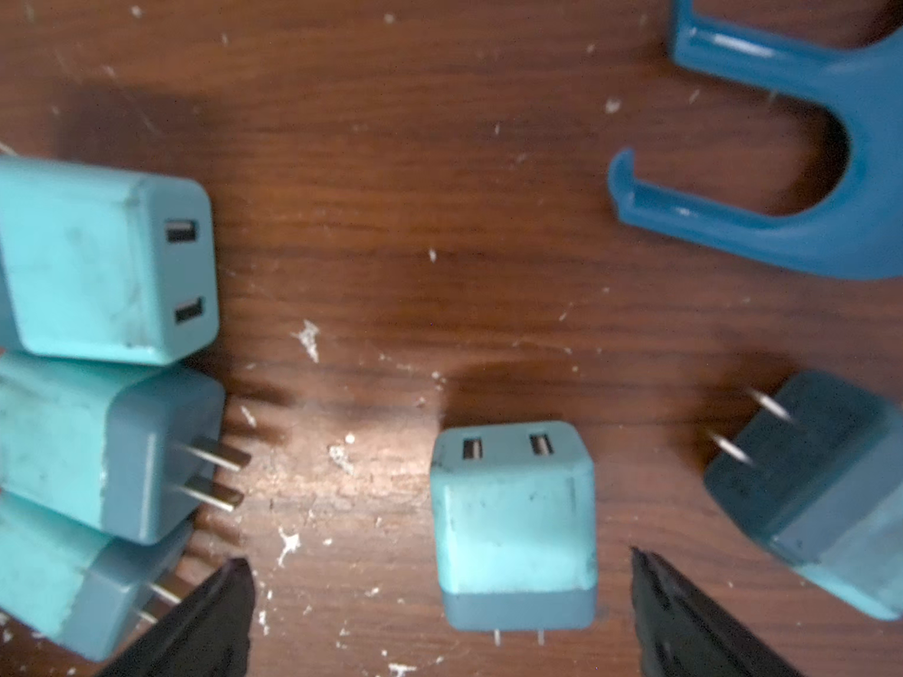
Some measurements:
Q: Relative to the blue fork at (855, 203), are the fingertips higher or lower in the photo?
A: Lower
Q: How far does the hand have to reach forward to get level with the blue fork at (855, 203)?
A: 3.1 cm
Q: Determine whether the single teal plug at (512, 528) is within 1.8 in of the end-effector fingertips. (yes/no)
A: Yes
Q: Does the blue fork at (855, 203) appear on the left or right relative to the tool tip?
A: Right
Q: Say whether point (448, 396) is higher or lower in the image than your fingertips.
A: Higher
